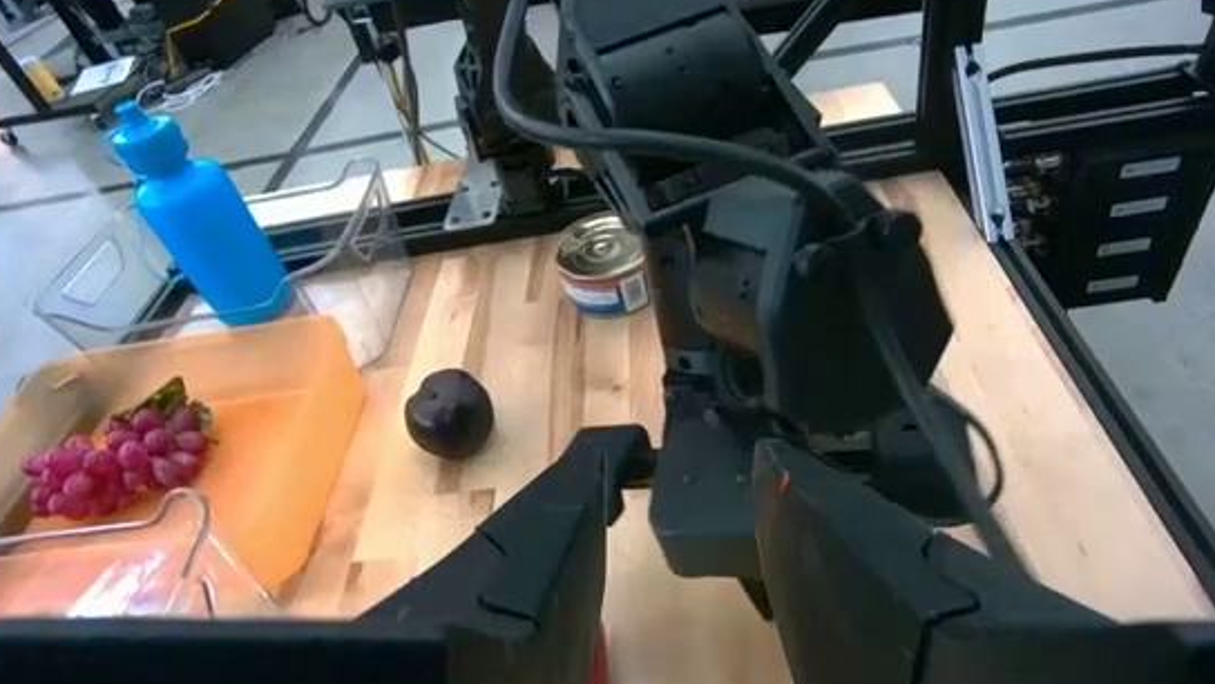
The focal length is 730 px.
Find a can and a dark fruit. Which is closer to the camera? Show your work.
Can: pixel (599, 247), depth: about 56.9 cm
Dark fruit: pixel (450, 403), depth: about 46.7 cm
Comparison: 46.7 < 56.9
Answer: dark fruit
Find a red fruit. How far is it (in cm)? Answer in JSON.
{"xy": [157, 441], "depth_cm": 50.6}
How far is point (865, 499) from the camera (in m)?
0.085
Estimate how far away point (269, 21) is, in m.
4.673
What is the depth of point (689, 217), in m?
0.253
